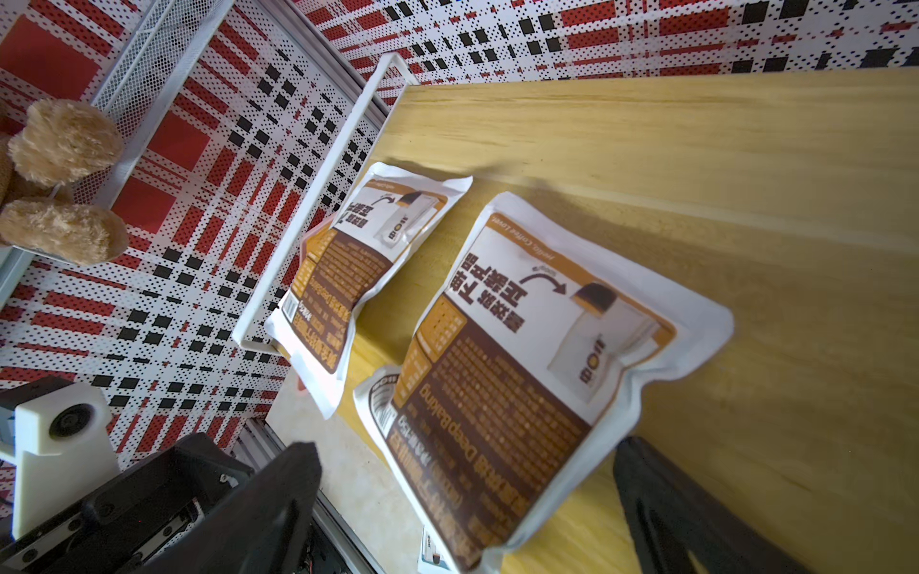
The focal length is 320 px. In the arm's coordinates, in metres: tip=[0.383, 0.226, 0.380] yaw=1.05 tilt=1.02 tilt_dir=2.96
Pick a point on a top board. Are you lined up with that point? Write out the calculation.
Top board: at (696, 149)
Going straight down, the gripper lands at: (471, 465)
Error right in the image: about 0.086 m
Error up in the image: about 0.100 m
Image right, in the arm's axes = (cos(yaw), sin(yaw)) = (cos(1.05), sin(1.05)) = (0.498, 0.867)
Image up, in the arm's axes = (-sin(yaw), cos(yaw)) = (-0.867, 0.498)
Move = error right * image right + error up * image up = 0.086 * (0.498, 0.867) + 0.100 * (-0.867, 0.498) = (-0.044, 0.124) m
New position = tip + move = (0.383, 0.226) + (-0.044, 0.124) = (0.339, 0.350) m
Length of the move = sqrt((-0.044)^2 + 0.124^2) = 0.132 m
Lined up (within 0.02 m)? 0.132 >= 0.02, so no
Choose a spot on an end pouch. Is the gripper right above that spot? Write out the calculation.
End pouch: at (347, 268)
Going straight down, the gripper lands at: (471, 465)
Error right in the image: about -0.065 m
Error up in the image: about 0.078 m
Image right, in the arm's axes = (cos(yaw), sin(yaw)) = (cos(1.05), sin(1.05)) = (0.498, 0.867)
Image up, in the arm's axes = (-sin(yaw), cos(yaw)) = (-0.867, 0.498)
Move = error right * image right + error up * image up = -0.065 * (0.498, 0.867) + 0.078 * (-0.867, 0.498) = (-0.100, -0.018) m
New position = tip + move = (0.383, 0.226) + (-0.100, -0.018) = (0.283, 0.208) m
Length of the move = sqrt((-0.100)^2 + (-0.018)^2) = 0.102 m
Lined up (within 0.02 m)? 0.102 >= 0.02, so no
